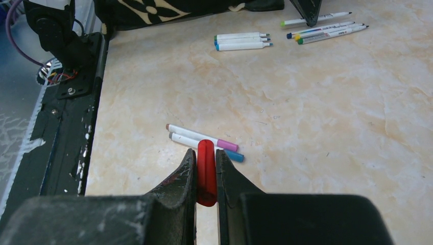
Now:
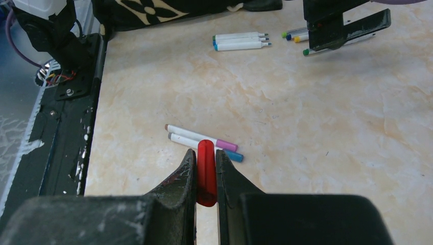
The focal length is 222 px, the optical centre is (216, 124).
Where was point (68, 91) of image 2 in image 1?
[70, 89]
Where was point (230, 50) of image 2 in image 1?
[231, 50]
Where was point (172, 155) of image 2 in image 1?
[173, 155]
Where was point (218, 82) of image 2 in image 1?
[219, 82]
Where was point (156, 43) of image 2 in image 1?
[157, 42]
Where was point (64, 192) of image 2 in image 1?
[65, 190]
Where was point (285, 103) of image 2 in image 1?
[286, 103]
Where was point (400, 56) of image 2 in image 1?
[402, 57]
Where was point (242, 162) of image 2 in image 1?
[243, 162]
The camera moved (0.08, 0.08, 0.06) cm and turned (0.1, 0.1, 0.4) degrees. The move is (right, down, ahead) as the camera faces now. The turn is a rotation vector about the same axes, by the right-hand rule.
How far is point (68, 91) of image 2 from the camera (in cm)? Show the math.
Match in image 1: (70, 89)
Lens distortion: small
With the camera's turn undone = (70, 89) rotated by (-0.1, -0.1, -0.4) degrees = (69, 90)
Shift in x = 69 − 68 = 1 px, too small to triangulate
Depth by eye ≈ 44.1 cm
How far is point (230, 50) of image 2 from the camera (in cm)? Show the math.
Match in image 1: (231, 50)
Lens distortion: small
With the camera's turn undone = (231, 50) rotated by (-0.1, -0.1, -0.4) degrees = (230, 50)
Shift in x = 230 − 230 = 0 px, too small to triangulate
Depth by eye ≈ 44.1 cm
